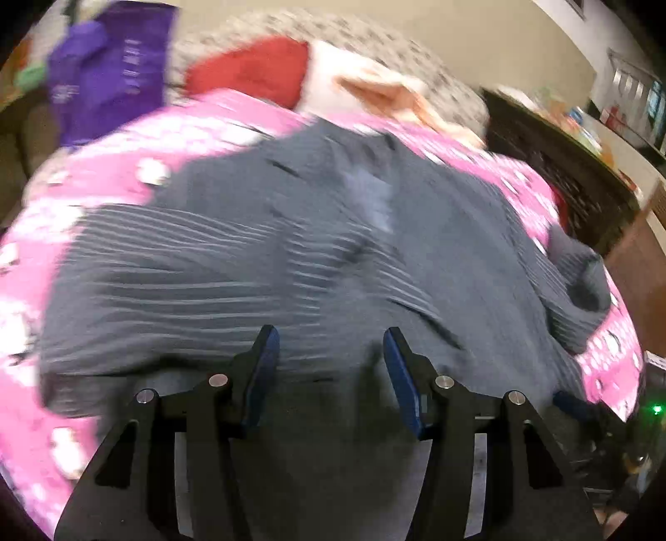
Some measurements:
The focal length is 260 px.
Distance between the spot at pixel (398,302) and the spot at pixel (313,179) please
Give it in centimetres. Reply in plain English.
Going straight from the spot at pixel (398,302) to the spot at pixel (313,179) covers 14.5 centimetres.
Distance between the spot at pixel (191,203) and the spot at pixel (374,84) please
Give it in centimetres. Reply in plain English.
Going straight from the spot at pixel (191,203) to the spot at pixel (374,84) covers 63.6 centimetres.
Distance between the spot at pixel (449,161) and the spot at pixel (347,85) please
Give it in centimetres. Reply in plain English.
Going straight from the spot at pixel (449,161) to the spot at pixel (347,85) covers 44.4 centimetres.
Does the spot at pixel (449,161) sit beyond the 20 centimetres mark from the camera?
yes
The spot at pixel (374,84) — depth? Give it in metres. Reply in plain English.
The z-distance from the camera to the spot at pixel (374,84) is 0.558 metres.
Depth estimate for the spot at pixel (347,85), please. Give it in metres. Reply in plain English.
The spot at pixel (347,85) appears at a camera distance of 0.594 metres.
